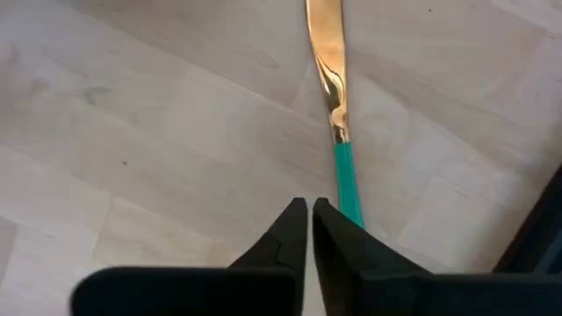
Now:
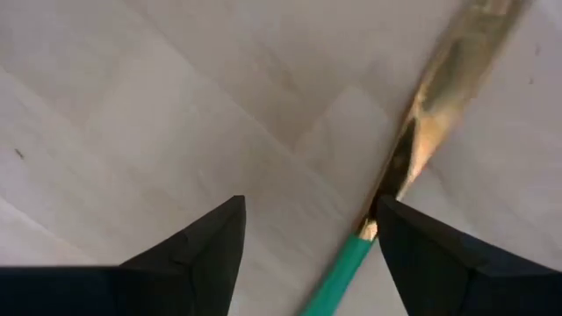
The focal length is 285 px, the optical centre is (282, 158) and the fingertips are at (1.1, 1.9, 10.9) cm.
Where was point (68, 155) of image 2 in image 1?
[153, 155]
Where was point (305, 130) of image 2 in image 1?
[295, 91]
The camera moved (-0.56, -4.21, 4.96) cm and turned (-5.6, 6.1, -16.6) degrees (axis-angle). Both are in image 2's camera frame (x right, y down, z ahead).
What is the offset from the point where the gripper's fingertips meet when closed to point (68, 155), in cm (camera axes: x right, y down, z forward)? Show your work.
Same point in image 1: (153, 155)
Lens distortion: small
Corrected for the turn = (153, 155) rotated by (5.6, -6.1, 16.6) degrees = (124, 82)
Shift in y = 82 - 155 = -73 px
Pixels from centre = 82 - 158 = -76 px
Depth = (focal length · move down - pixels from centre · move ahead) / shift = (285 · (-4.21) - (-76) · 4.96) / (-73) = (-1199.85 - (-376.96)) / (-73) = -822.89 / (-73) = 11.3 cm
Right of the camera = (x - centre x) · depth / focal length = (68 - 282) · 11.3 / 285 = -8.5 cm
Down from the camera = (y - centre y) · depth / focal length = (155 - 158) · 11.3 / 285 = -0.1 cm
Offset = (right, down, depth) - fingertips = (-8.5, -0.1, 11.3) - (1.1, 1.9, 10.9) = (-9.6, -2.0, 0.4) cm
Between the fingers? no
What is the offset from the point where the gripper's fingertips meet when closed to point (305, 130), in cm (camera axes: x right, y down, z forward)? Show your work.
Same point in image 1: (295, 91)
Lens distortion: small
Corrected for the turn = (295, 91) rotated by (5.6, -6.1, 16.6) degrees = (288, 64)
Shift in y = 64 - 130 = -66 px
Pixels from centre = 64 - 158 = -94 px
Depth = (focal length · move down - pixels from centre · move ahead) / shift = (285 · (-4.21) - (-94) · 4.96) / (-66) = (-1199.85 - (-466.24)) / (-66) = -733.61 / (-66) = 11.1 cm
Right of the camera = (x - centre x) · depth / focal length = (305 - 282) · 11.1 / 285 = 0.9 cm
Down from the camera = (y - centre y) · depth / focal length = (130 - 158) · 11.1 / 285 = -1.1 cm
Offset = (right, down, depth) - fingertips = (0.9, -1.1, 11.1) - (1.1, 1.9, 10.9) = (-0.2, -3.0, 0.2) cm
Between the fingers? no
